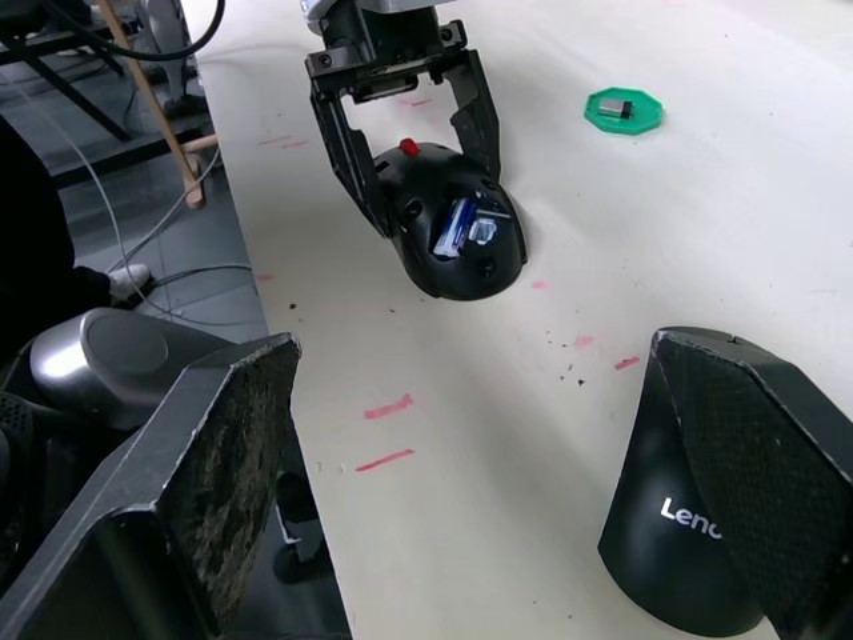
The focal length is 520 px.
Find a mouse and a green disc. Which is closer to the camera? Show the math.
Mouse: pixel (455, 226), depth ≈ 23.8 cm
Green disc: pixel (647, 112), depth ≈ 31.1 cm
Compare the depths: 23.8 < 31.1
Answer: mouse
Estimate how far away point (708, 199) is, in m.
0.267
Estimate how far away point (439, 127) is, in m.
0.324
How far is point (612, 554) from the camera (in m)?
0.165
